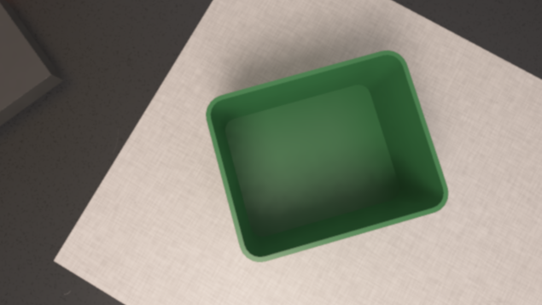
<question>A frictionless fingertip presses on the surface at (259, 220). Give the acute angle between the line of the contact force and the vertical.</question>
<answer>about 0 deg</answer>
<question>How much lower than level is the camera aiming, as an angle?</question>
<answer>about 87 deg</answer>
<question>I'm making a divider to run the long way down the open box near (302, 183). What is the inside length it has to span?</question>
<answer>about 143 mm</answer>
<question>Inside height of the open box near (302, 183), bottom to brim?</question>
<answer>about 103 mm</answer>
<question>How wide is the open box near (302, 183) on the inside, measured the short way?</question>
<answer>about 113 mm</answer>
